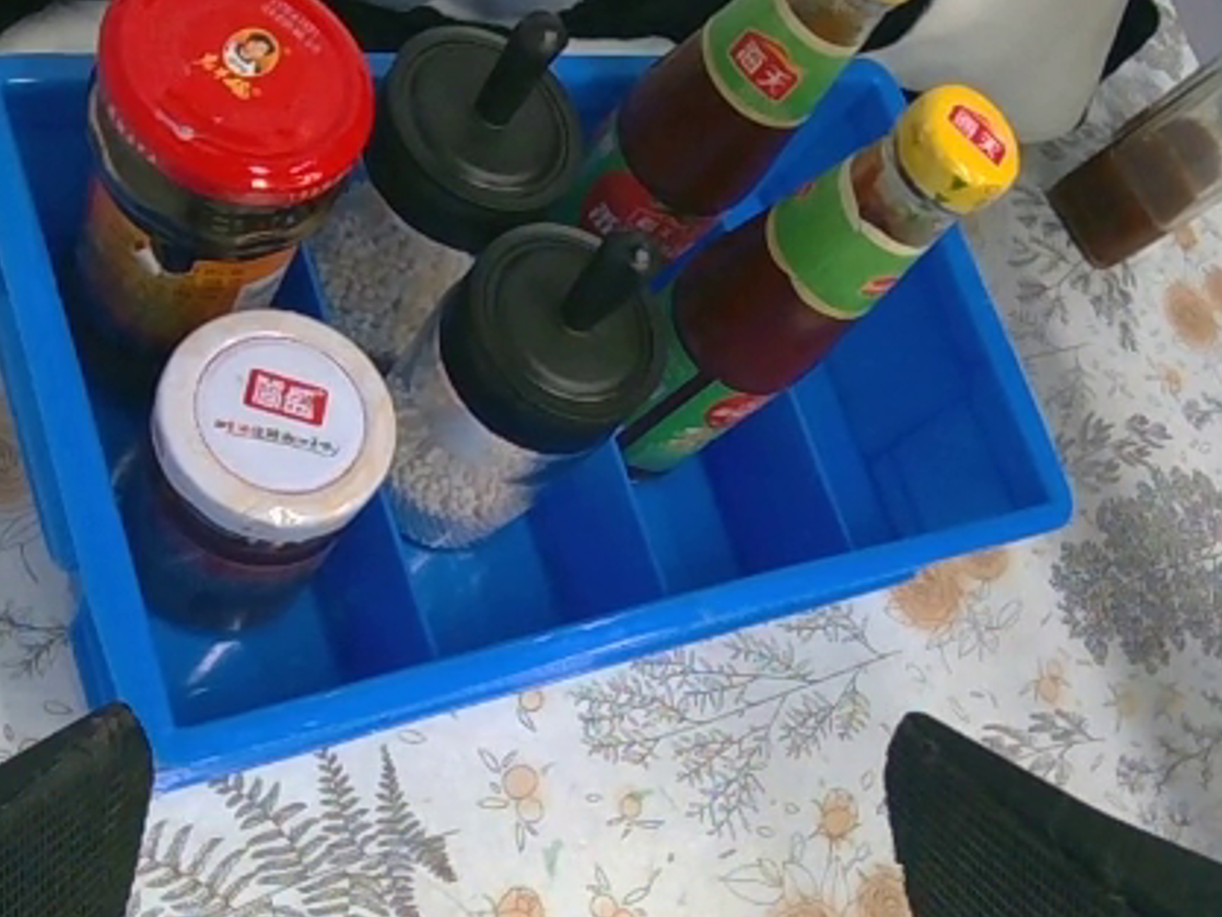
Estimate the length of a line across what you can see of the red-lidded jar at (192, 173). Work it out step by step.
Real size ≈ 5.6 cm
Endpoints: (99, 159), (333, 195)
Size in the image = √((333 − 99)² + (195 − 159)²) = 237 px
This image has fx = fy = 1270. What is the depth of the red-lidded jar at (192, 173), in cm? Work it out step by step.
Distance from the camera = focal length × real size ÷ size in the image = 1270 × 5.6 ÷ 237 = 30.0 cm
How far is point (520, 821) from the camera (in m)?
0.425
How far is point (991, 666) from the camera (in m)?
0.541
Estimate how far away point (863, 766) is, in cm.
49.5
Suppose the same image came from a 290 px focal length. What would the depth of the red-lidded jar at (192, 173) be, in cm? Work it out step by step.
Distance from the camera = focal length × real size ÷ size in the image = 290 × 5.6 ÷ 237 = 6.9 cm
